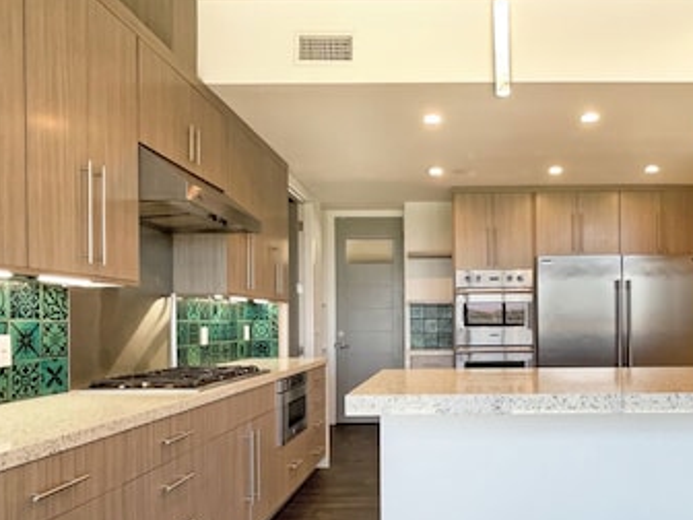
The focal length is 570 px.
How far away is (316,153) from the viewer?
14.3 feet

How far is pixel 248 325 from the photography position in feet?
14.6

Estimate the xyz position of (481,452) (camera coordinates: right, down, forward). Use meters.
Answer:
(0.36, 0.52, 1.44)

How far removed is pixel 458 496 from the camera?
4.72ft

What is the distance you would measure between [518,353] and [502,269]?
78 centimetres

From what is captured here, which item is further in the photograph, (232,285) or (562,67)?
(232,285)

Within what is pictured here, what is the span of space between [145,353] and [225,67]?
150 centimetres

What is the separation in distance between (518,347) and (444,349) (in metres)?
1.18

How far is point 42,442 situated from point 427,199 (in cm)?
471

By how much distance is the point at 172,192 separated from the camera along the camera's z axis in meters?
2.60

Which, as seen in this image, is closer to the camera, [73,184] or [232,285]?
[73,184]

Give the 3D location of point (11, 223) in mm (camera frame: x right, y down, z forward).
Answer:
(-938, -88, 1876)

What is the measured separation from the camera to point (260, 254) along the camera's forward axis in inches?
161

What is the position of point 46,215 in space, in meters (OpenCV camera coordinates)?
(-0.91, -0.12, 2.03)

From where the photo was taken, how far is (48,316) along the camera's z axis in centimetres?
243

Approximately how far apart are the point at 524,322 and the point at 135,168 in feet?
11.5

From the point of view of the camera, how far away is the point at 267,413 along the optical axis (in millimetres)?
3174

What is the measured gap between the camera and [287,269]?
194 inches

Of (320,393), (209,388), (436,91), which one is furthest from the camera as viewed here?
(320,393)

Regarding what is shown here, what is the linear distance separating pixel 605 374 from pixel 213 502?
5.75ft

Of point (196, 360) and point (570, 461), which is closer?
point (570, 461)

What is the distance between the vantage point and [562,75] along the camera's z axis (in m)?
2.81

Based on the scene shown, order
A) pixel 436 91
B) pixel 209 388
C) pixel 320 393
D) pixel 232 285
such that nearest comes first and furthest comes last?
pixel 209 388, pixel 436 91, pixel 232 285, pixel 320 393
